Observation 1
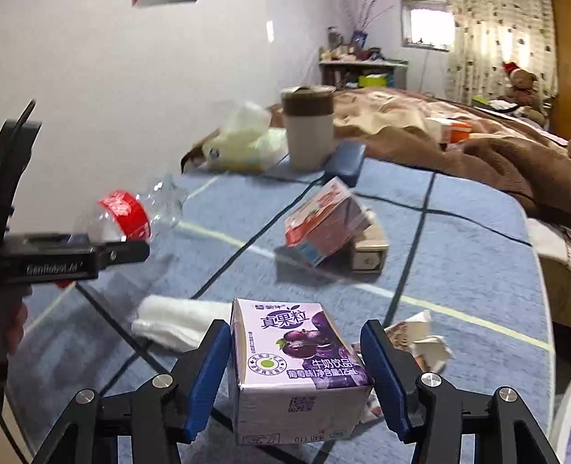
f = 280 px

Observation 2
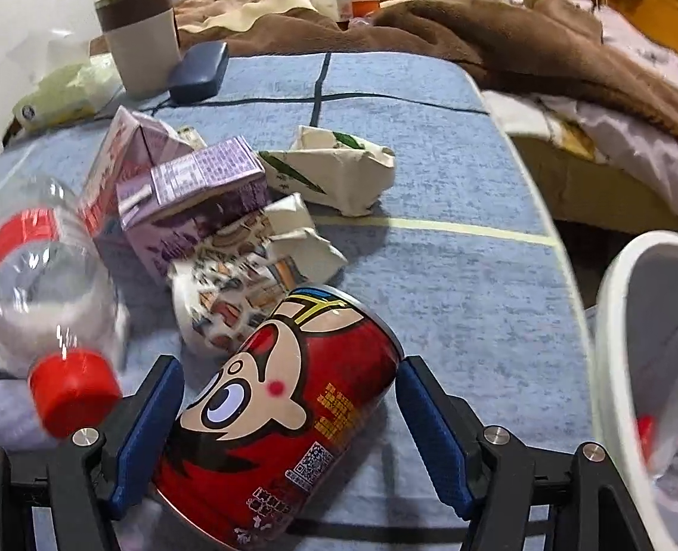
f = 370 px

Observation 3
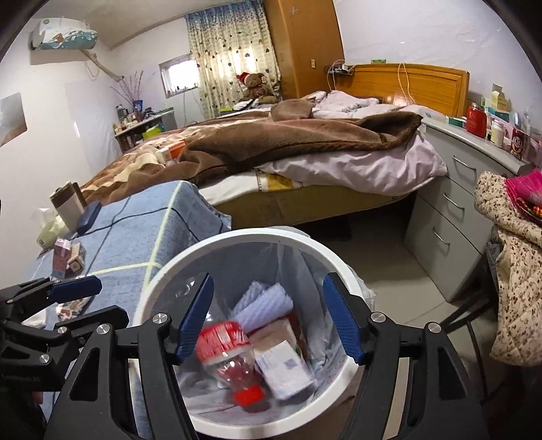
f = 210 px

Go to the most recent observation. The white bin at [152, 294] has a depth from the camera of 207 mm.
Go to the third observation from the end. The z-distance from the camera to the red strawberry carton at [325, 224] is 234 mm.
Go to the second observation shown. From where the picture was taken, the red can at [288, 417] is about 90 mm away.
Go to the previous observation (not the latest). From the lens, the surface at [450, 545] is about 103 mm away.
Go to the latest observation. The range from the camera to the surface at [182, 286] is 242 mm.
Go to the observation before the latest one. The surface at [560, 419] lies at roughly 130 mm from the camera.
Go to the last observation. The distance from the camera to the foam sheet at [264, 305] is 234 mm.
